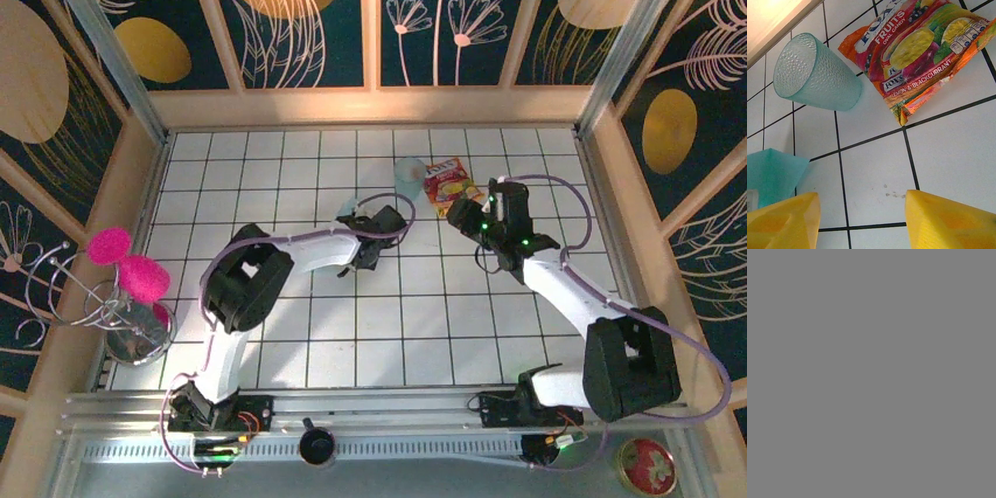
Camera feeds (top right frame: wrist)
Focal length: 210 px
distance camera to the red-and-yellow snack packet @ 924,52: 20.7 centimetres
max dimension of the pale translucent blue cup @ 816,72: 11.1 centimetres
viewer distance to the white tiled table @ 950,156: 20.0 centimetres
